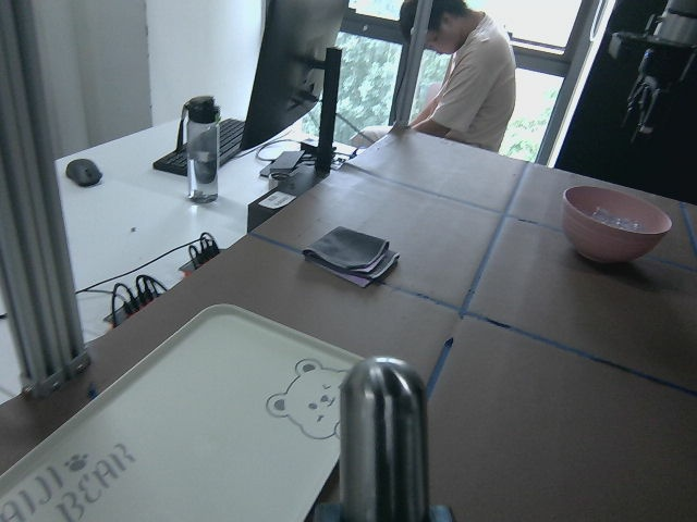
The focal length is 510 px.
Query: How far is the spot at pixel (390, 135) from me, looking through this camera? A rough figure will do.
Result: Approximately 147 cm
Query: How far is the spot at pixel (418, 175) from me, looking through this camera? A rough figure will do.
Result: Approximately 124 cm
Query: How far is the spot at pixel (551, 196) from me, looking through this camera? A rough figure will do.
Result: Approximately 124 cm
